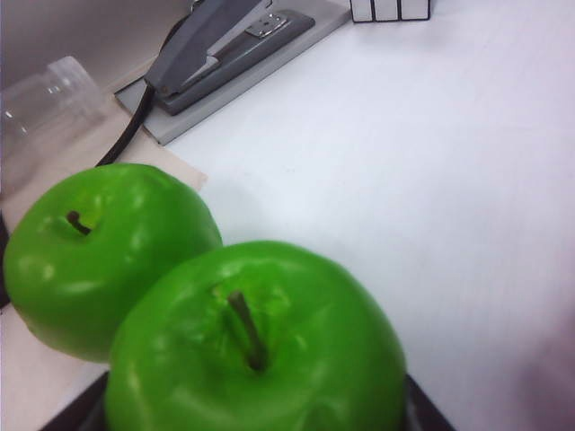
**For this image, determine the depth of point (490, 164). Give it in cm.**
20.6 centimeters

**If I'm looking through this camera, how far away is point (283, 258)? Give it in cm.**
10.6 centimeters

**Judging from the image, how far is point (217, 199) from point (490, 164)? Give it in cm.**
14.8 centimeters

**So how far away from us is point (145, 55) in this picture? Give it in cm.**
34.8 centimeters

**Now find how far point (145, 55) is from point (313, 153). Give it in cm.**
20.1 centimeters

**Is point (48, 361) nearer to the camera than point (161, 222), or the other way round?**
point (161, 222)

**how far away is point (217, 199) from the camera in this shot
Give it in cm.**
23.7 centimeters

**I want to know how far point (313, 153) is from the camera. Give it in cm.**
24.1 centimeters

